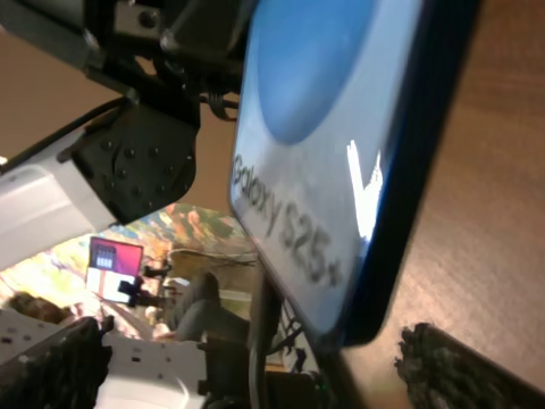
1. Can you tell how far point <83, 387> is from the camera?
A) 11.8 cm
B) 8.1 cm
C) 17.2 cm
B
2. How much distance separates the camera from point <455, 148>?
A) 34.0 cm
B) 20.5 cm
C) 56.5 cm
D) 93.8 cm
A
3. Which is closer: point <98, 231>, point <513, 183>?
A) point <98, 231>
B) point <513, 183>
A
